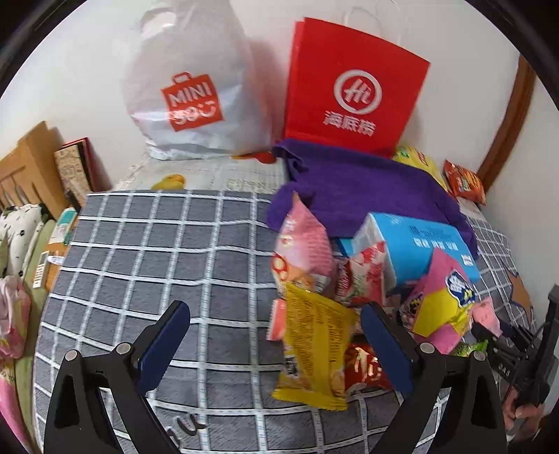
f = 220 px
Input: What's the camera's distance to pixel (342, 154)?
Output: That's 36.6 centimetres.
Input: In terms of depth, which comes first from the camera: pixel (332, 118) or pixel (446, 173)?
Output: Pixel (332, 118) is the nearer one.
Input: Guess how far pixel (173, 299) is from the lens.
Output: I'd estimate 17.8 centimetres.
